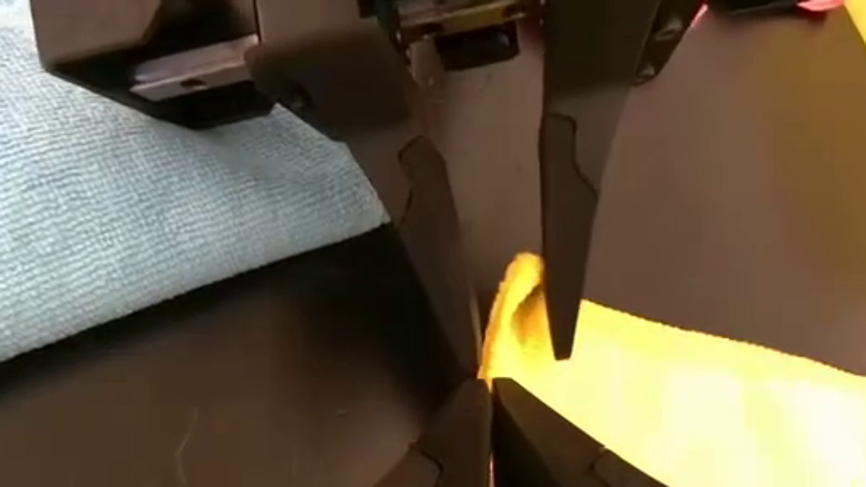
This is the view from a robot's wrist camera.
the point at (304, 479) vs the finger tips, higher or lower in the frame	Lower.
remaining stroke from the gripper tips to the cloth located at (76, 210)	0.039 metres.
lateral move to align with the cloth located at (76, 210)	Left 0.099 metres.
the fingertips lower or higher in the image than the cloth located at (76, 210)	Lower.
